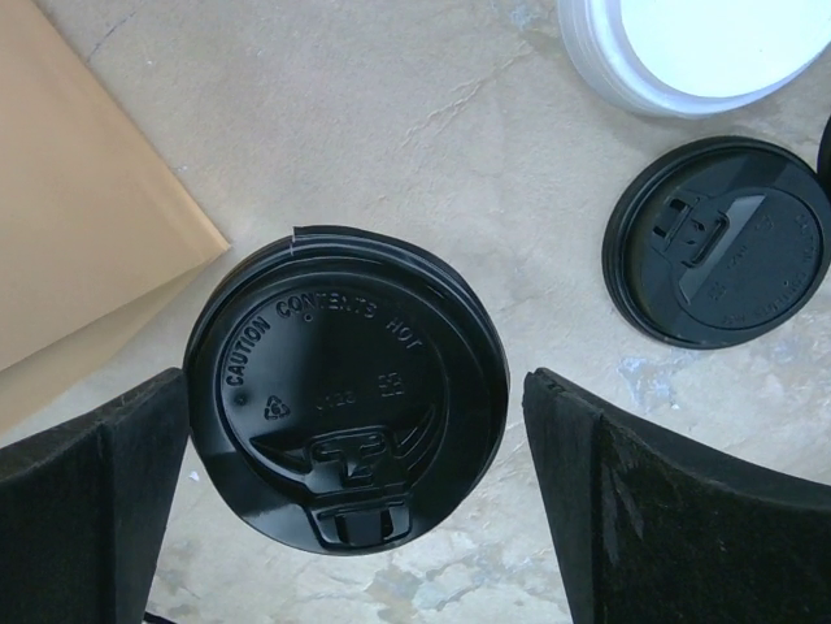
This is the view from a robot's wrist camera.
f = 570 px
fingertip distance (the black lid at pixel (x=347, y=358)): 0.012 meters
